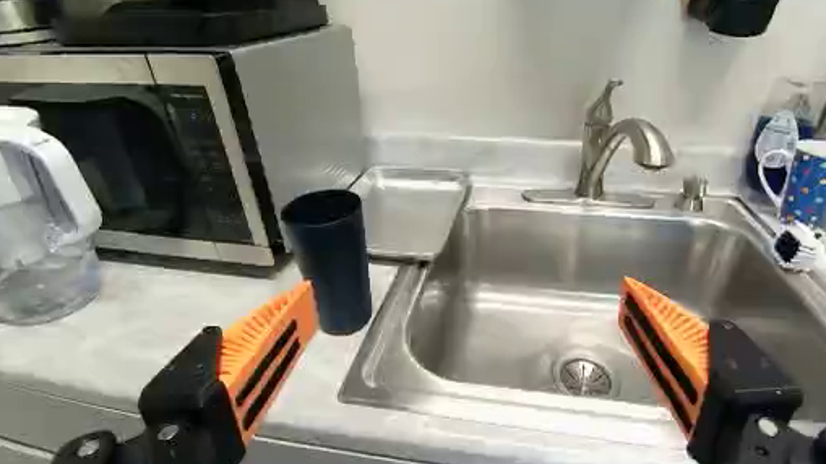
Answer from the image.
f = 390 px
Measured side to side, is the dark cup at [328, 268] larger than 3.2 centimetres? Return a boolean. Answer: True
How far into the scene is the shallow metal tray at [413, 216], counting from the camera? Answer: 72.6 centimetres
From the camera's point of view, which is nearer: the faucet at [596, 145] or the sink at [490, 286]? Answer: The faucet
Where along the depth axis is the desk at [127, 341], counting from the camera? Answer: 47.7 centimetres
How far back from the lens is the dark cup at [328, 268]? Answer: 43.8 centimetres
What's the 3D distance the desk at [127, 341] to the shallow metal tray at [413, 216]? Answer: 43.7 centimetres
